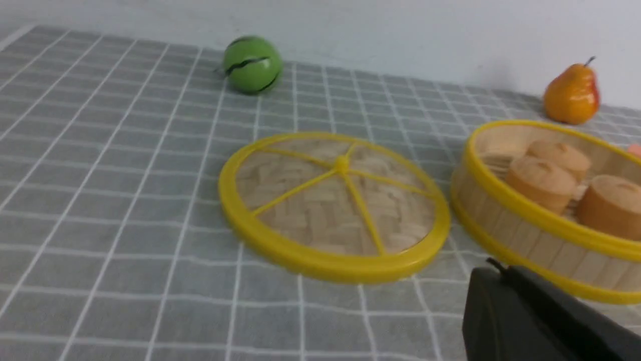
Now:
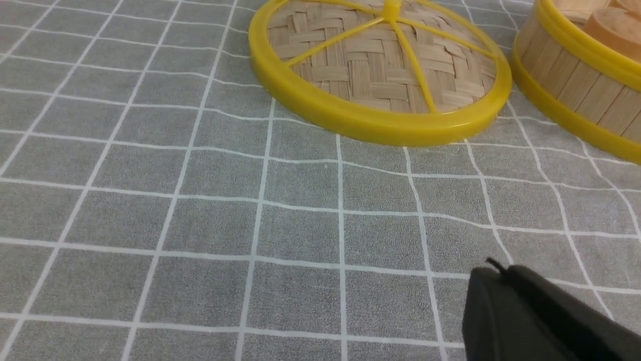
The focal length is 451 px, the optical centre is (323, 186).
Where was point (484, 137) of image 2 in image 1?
[429, 272]
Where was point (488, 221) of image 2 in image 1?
[435, 357]
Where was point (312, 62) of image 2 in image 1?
[275, 211]
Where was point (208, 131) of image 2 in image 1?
[181, 279]
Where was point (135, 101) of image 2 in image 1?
[115, 252]
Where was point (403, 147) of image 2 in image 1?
[359, 285]
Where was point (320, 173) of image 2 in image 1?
[284, 316]
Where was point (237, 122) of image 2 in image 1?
[209, 268]
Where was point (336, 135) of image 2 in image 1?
[298, 276]
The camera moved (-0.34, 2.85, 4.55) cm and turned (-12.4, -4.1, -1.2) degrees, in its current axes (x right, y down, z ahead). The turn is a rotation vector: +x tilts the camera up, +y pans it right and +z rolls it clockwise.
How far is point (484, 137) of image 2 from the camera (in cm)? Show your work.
Match in image 1: (429, 272)
Lens distortion: small
Without the rotation = (429, 272) rotated by (12.4, 4.1, 1.2) degrees = (461, 177)
Parallax in y = 177 - 137 = 40 px
Pixels from centre = 177 - 186 = -9 px
Depth = (focal length × move down - pixels from centre × move ahead) / parallax = (451 × 2.85 - (-9) × 4.55) / 40 = (1285.35 - (-40.95)) / 40 = 1326.3 / 40 = 33.2 cm
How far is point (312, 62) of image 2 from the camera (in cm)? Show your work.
Match in image 1: (275, 211)
Lens distortion: small
Without the rotation = (275, 211) rotated by (12.4, 4.1, 1.2) degrees = (308, 112)
Parallax in y = 112 - 62 = 50 px
Pixels from centre = 112 - 186 = -74 px
Depth = (focal length × move down - pixels from centre × move ahead) / parallax = (451 × 2.85 - (-74) × 4.55) / 50 = (1285.35 - (-336.7)) / 50 = 1622.05 / 50 = 32.4 cm
